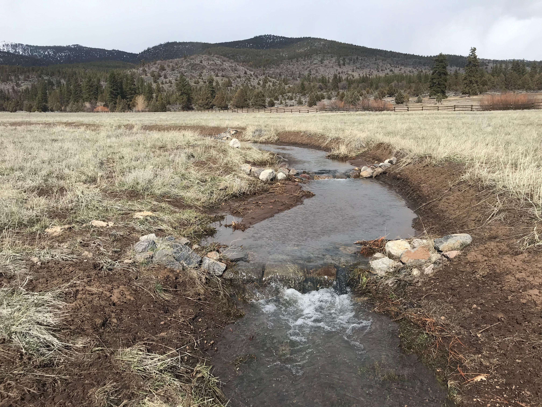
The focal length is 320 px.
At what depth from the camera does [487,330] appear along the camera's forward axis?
14.4 ft

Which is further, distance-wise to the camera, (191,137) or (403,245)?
(191,137)

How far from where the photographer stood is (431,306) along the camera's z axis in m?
5.24

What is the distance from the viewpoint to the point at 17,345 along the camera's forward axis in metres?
3.66

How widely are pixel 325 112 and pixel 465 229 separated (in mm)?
49037

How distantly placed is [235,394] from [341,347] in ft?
5.44

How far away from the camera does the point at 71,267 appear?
533cm

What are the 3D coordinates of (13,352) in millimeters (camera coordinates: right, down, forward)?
(-2840, 1636, 3582)

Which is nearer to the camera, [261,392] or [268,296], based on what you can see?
[261,392]

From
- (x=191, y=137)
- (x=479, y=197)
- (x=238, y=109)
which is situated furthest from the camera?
(x=238, y=109)

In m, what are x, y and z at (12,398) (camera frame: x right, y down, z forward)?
(-2.50, 1.88, 3.14)

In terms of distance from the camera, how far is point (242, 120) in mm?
38219

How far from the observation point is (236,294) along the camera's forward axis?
236 inches

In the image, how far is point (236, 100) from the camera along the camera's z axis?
75500 mm

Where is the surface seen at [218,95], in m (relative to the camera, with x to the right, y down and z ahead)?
(-12.08, -25.05, 75.31)

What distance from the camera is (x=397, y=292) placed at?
589cm

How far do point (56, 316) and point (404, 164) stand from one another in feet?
44.2

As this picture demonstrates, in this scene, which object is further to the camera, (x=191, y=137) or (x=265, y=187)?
(x=191, y=137)

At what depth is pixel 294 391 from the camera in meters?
4.01

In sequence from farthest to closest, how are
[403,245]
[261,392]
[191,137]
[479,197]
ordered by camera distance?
[191,137]
[479,197]
[403,245]
[261,392]

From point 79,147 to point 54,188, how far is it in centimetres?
764

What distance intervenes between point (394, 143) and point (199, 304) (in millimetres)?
14868

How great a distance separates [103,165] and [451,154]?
1328 centimetres
